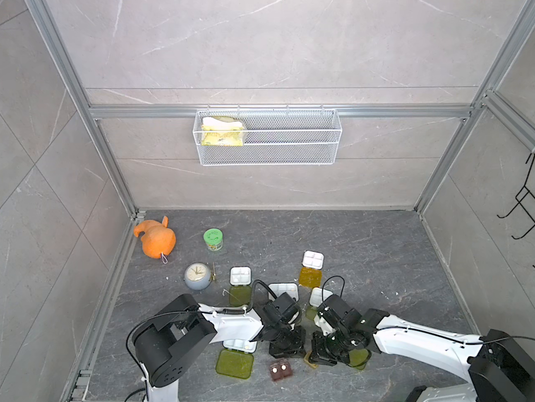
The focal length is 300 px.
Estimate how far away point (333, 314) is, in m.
0.697
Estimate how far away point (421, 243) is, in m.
1.129
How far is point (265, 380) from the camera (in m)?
0.822
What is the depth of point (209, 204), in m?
1.260
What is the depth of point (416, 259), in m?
1.084
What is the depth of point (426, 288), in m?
1.006
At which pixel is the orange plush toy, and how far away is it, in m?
(158, 239), 1.030 m
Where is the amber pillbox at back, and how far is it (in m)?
(310, 274), 1.040 m
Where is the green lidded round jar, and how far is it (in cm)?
(213, 237), 107.8 cm
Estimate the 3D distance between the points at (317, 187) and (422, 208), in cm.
45.4
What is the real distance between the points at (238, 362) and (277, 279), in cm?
29.5
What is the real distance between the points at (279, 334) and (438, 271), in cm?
65.8
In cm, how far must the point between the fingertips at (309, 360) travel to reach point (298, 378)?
5.7
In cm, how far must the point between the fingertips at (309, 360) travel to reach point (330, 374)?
7.3
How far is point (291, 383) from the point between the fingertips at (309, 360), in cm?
7.6
